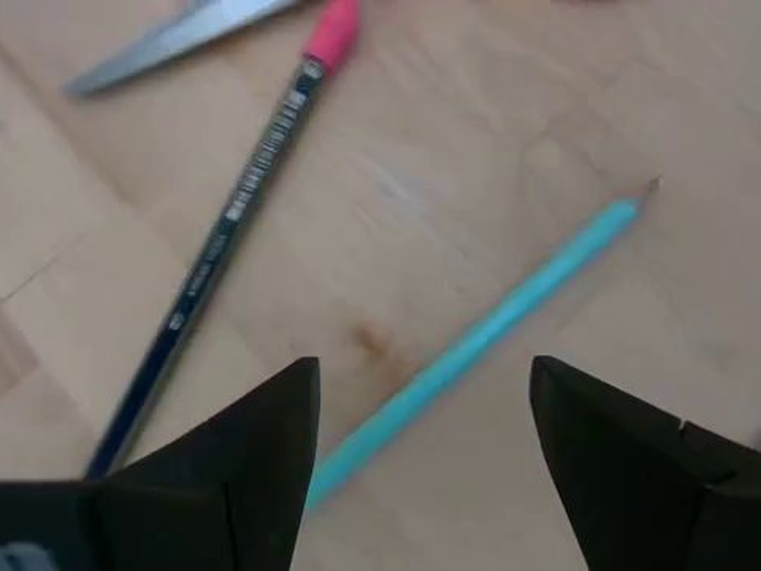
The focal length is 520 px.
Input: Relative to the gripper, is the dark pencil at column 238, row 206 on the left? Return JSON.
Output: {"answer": true}
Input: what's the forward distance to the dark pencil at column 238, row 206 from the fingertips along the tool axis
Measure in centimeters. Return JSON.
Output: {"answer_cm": 4.8}
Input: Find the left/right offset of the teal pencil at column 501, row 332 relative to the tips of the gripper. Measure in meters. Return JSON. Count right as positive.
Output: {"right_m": 0.025}
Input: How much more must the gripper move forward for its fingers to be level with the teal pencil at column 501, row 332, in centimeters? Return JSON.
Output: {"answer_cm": 3.3}
